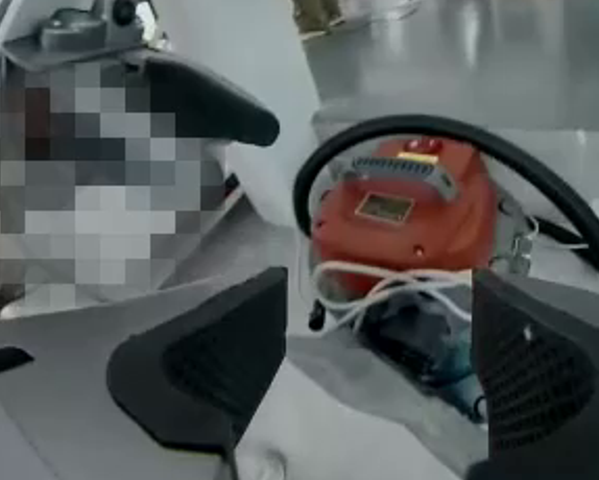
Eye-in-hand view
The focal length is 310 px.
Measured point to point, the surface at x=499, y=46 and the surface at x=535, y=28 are 28.3 centimeters apart.
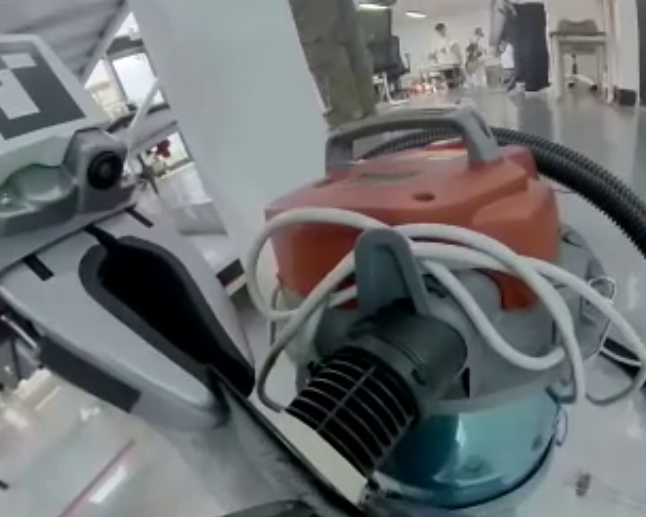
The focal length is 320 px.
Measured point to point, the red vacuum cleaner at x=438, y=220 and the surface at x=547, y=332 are 10.6 centimeters apart.
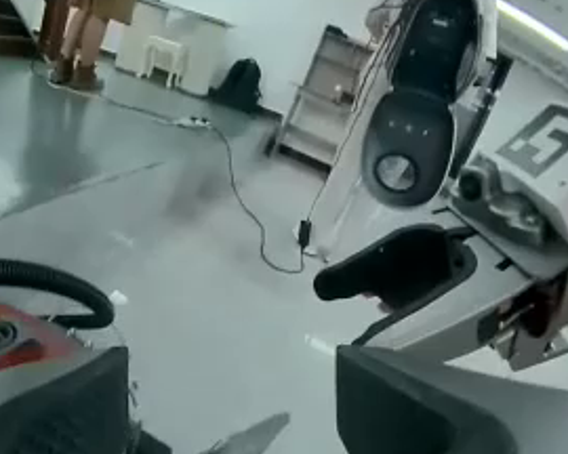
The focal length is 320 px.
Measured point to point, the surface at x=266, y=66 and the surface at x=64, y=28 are 192.0 centimeters apart.
